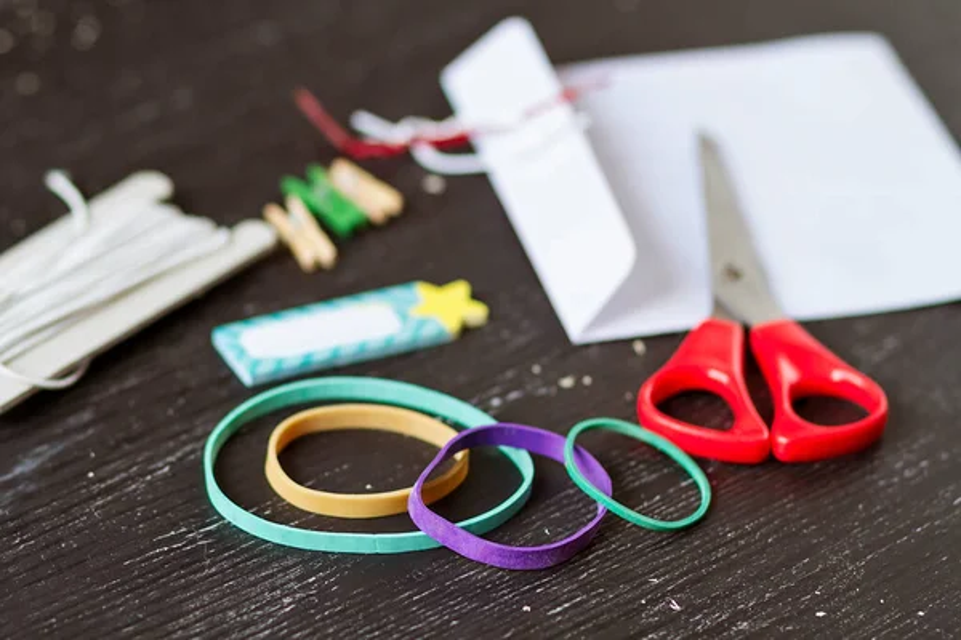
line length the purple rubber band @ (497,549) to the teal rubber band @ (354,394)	7.1 cm
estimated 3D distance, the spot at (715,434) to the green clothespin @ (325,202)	15.4 cm
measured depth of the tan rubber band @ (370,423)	47.5 cm
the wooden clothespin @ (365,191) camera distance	55.3 cm
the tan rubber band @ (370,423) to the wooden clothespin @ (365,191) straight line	10.4 cm
